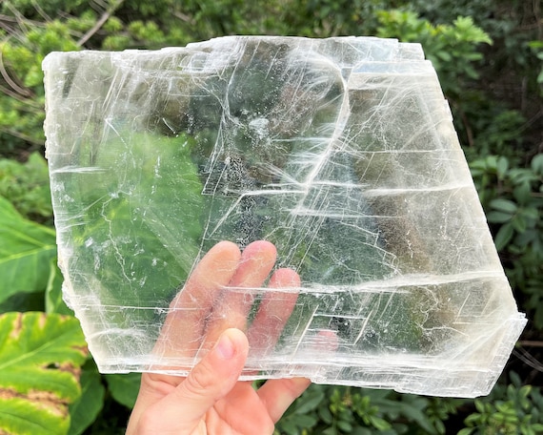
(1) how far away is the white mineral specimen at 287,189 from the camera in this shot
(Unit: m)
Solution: 0.363
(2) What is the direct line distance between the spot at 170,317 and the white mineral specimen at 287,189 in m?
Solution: 0.094
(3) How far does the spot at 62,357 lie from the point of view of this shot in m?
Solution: 0.421
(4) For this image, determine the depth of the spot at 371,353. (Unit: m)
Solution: 0.363
